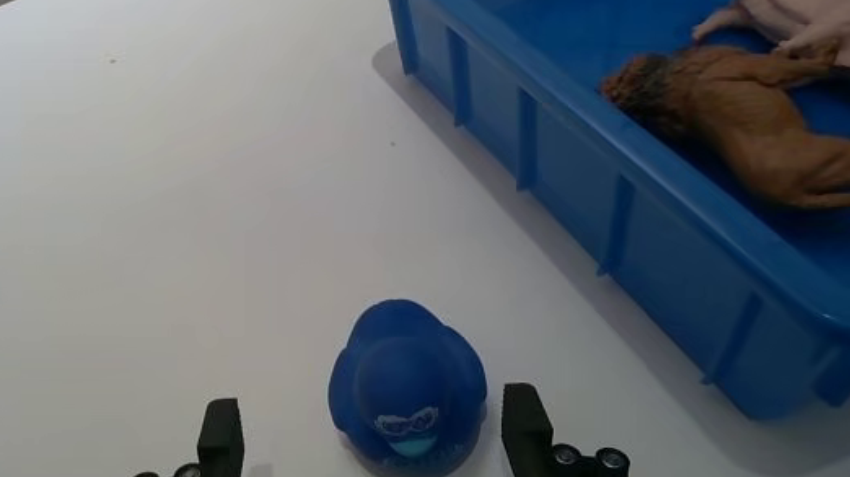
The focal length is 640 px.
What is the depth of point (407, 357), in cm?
17.1
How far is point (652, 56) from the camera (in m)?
0.24
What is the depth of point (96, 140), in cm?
34.0
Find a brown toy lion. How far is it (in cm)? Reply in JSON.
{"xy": [718, 96], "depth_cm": 21.9}
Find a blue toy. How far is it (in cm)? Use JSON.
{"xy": [407, 381], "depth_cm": 16.6}
